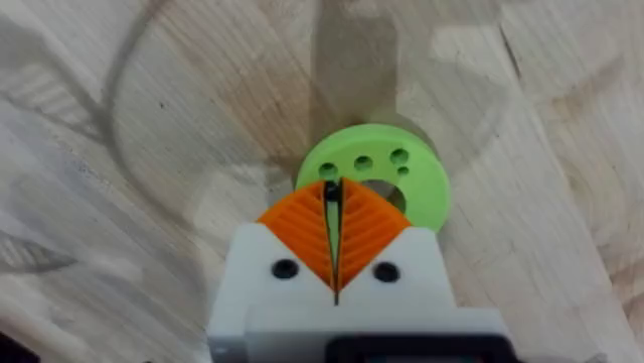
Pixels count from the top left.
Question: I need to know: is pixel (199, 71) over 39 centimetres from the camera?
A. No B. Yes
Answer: A.

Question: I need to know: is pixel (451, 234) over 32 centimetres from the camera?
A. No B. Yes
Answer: A.

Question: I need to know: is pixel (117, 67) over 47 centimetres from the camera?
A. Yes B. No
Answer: B.

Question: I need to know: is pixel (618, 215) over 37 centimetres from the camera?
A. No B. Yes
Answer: A.

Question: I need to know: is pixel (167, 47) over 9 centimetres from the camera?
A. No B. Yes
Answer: B.

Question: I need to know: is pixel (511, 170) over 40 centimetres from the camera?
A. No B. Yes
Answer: A.

